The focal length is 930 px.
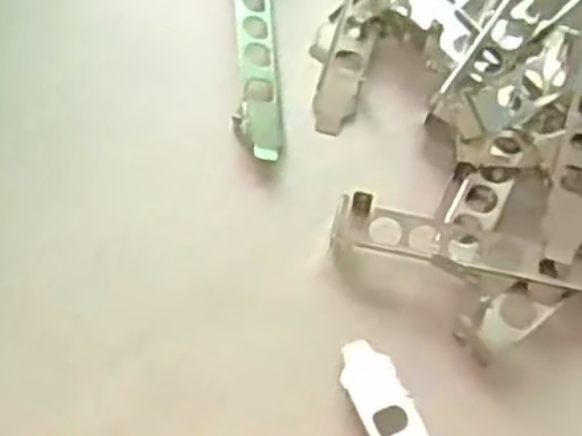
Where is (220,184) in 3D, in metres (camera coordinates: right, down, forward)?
(-0.029, -0.014, 0.383)

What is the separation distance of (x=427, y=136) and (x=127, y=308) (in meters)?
0.143

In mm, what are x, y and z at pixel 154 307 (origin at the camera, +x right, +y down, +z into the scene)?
(-52, 34, 358)

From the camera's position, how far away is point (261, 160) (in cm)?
38.6

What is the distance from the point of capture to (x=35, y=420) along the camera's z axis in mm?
336

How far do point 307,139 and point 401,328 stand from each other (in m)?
0.092

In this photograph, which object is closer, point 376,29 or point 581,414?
point 581,414

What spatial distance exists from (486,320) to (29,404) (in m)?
0.170

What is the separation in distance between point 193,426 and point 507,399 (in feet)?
0.377

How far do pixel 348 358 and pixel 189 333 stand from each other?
2.40 inches

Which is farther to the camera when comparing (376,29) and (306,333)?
(376,29)

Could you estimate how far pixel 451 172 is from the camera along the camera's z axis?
0.381m

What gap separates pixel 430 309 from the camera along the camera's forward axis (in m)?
0.355

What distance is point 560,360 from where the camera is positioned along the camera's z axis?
349 mm

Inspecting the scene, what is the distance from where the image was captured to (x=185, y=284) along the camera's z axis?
0.362 metres

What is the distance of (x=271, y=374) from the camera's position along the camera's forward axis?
13.57 inches

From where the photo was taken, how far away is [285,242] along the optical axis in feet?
1.217

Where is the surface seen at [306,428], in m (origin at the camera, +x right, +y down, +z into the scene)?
(0.005, 0.075, 0.333)

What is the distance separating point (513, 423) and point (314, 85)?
16.4 centimetres

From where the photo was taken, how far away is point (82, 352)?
1.140 ft

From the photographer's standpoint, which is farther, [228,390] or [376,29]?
[376,29]
